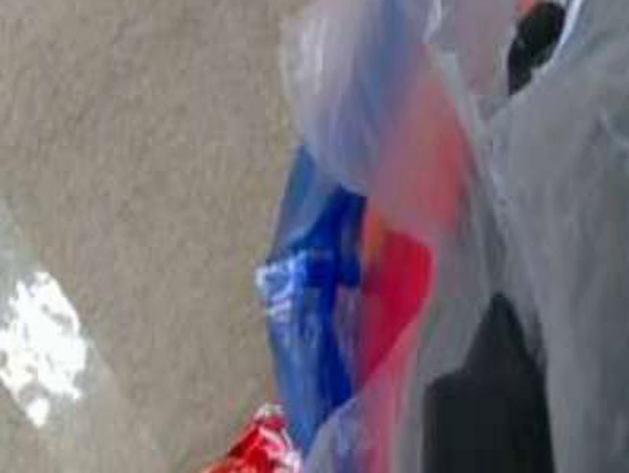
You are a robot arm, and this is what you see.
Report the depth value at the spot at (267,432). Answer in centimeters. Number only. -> 40.1
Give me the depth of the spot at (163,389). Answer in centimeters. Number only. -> 41.1
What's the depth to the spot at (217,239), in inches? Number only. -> 16.6
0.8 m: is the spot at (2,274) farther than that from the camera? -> no
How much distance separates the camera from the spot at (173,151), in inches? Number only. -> 16.8
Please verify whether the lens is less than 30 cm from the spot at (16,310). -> no
